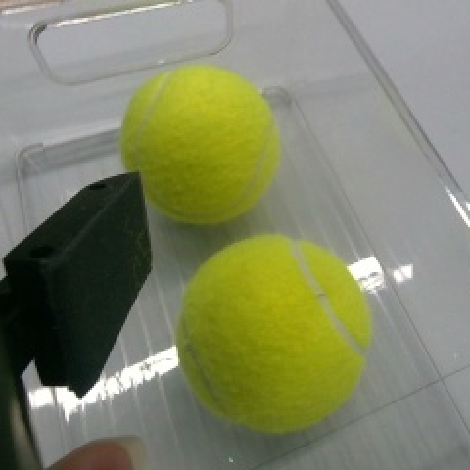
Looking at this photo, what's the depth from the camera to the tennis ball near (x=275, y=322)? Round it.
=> It's about 12 cm away.
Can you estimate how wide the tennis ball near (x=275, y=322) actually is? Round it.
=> Somewhere near 6 cm.
